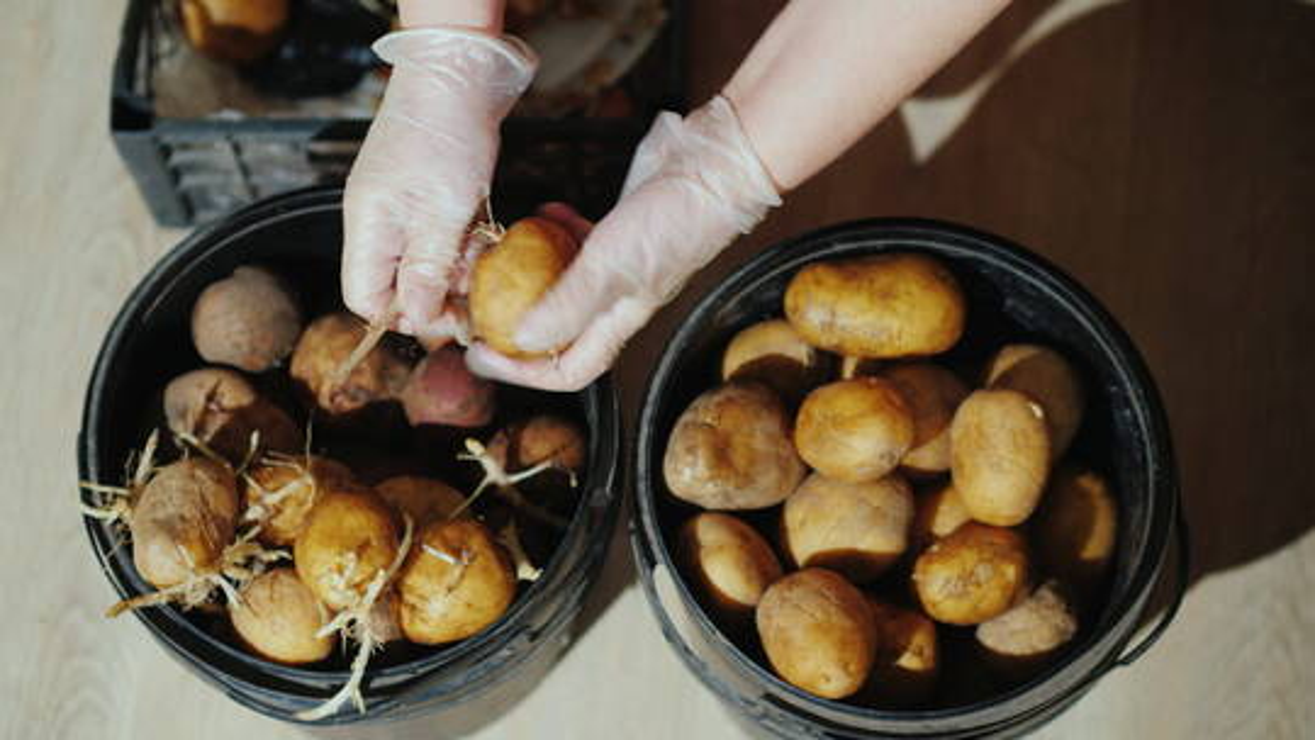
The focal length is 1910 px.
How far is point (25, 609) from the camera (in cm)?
113.5
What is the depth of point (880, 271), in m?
1.005
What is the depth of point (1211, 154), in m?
1.249
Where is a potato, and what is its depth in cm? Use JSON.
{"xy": [877, 305], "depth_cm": 99.8}
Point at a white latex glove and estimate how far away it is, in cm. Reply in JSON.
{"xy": [644, 247], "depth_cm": 99.1}
